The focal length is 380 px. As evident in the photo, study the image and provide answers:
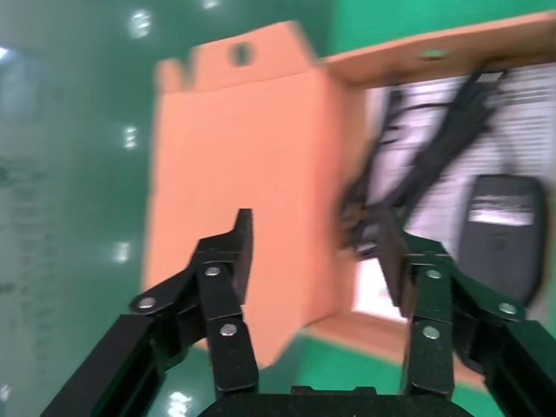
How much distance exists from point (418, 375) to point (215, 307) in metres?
0.053

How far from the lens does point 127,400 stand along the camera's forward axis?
88 millimetres

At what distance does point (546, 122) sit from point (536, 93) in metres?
0.023

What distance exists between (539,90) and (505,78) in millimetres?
26

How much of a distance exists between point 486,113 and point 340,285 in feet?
0.634

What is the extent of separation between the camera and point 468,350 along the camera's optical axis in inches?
4.38

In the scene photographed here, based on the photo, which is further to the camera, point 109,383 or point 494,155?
point 494,155

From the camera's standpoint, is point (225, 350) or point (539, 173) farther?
point (539, 173)

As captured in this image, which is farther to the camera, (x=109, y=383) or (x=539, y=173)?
(x=539, y=173)

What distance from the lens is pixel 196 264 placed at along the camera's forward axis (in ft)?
0.407

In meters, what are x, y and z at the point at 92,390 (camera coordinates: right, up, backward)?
(-0.039, -0.038, -0.080)

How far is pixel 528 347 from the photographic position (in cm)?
8.8

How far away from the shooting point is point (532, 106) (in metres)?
0.264

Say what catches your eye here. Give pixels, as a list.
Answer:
- cable [437, 144]
- lid [229, 164]

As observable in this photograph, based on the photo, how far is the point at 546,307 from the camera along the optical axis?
0.857 ft

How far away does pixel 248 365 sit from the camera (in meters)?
0.084

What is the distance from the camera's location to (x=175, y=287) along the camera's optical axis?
0.372 ft

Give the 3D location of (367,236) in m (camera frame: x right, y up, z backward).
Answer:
(0.083, -0.026, -0.345)
